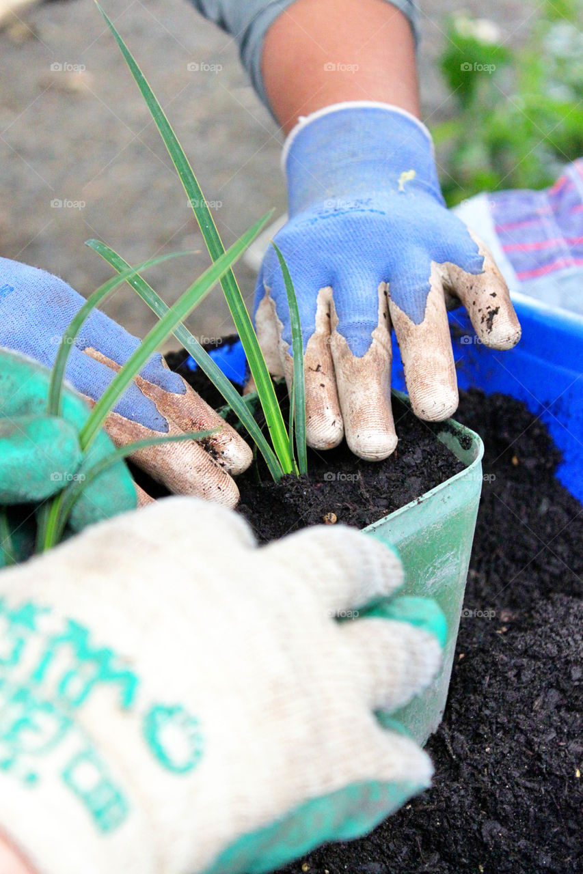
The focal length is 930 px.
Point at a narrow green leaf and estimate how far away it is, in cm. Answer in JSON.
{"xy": [197, 356], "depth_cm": 40.9}
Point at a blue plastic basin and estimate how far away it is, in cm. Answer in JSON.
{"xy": [510, 372], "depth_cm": 58.2}
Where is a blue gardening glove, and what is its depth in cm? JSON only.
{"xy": [374, 275], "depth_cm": 49.1}
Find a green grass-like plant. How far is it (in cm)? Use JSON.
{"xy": [124, 378], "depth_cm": 34.2}
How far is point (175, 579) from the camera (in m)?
0.29
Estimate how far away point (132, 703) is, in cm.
27.8
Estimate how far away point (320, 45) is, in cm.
60.7
